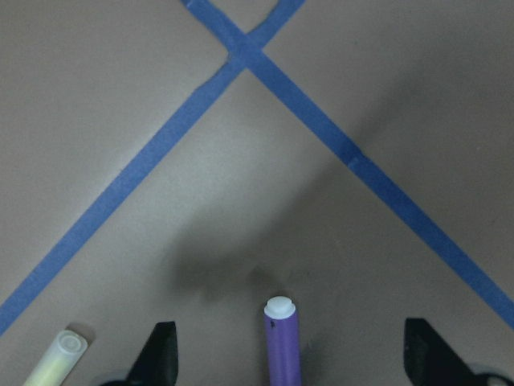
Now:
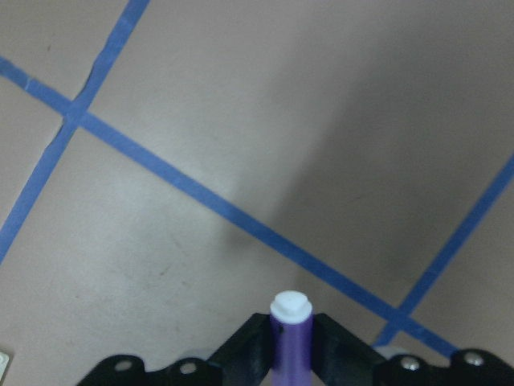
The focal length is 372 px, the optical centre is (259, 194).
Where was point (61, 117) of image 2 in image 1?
[226, 53]
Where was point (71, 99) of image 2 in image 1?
[245, 30]
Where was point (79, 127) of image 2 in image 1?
[246, 69]
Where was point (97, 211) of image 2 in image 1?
[242, 179]
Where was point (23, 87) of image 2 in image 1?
[187, 3]
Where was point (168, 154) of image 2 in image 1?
[347, 125]
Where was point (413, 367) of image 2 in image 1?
on the gripper
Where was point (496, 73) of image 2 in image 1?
out of view
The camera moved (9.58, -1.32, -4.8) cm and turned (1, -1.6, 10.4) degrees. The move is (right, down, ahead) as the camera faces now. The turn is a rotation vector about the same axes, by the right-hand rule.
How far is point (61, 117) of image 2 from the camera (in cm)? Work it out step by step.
Match in image 1: (226, 53)
Lens distortion: small
Without the rotation = (226, 53) rotated by (-1, 1.6, -10.4) degrees = (212, 68)
Shift in x = 212 - 61 = 151 px
Pixels from centre = 212 - 259 = -47 px
Depth = (focal length × move right - pixels from centre × move ahead) / shift = (372 × 9.58 - (-47) × (-4.8)) / 151 = (3563.76 - 225.6) / 151 = 3338.16 / 151 = 22.1 cm
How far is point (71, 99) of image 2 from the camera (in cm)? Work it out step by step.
Match in image 1: (245, 30)
Lens distortion: small
Without the rotation = (245, 30) rotated by (-1, 1.6, -10.4) degrees = (227, 42)
Shift in x = 227 - 71 = 156 px
Pixels from centre = 227 - 259 = -32 px
Depth = (focal length × move right - pixels from centre × move ahead) / shift = (372 × 9.58 - (-32) × (-4.8)) / 156 = (3563.76 - 153.6) / 156 = 3410.16 / 156 = 21.9 cm
